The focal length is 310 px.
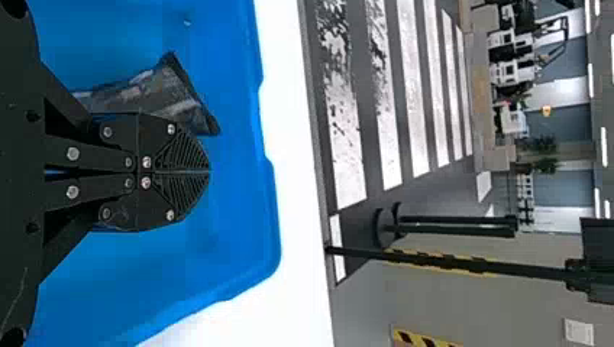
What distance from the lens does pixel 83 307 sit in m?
0.235

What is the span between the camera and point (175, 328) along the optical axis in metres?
0.316

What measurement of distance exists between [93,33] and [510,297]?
241.0 centimetres

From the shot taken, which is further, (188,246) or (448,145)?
(448,145)

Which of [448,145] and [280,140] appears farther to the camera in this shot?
[448,145]

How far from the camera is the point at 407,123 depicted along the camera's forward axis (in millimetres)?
3074

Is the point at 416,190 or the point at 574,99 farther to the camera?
the point at 574,99

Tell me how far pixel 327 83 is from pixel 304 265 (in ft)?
5.377

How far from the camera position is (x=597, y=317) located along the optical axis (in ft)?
5.627

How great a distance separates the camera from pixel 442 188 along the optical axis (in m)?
3.989

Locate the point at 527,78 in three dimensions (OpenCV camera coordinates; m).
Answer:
(5.849, -2.489, 8.235)

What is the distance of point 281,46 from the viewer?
0.464 metres

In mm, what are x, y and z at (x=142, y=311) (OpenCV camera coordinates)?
(-126, 107, 238)

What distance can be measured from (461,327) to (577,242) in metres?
1.014

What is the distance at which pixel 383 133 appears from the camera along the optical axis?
8.527 ft

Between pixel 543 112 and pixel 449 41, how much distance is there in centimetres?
824.0

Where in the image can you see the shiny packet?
(162, 93)

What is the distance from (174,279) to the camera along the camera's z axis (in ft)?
0.929
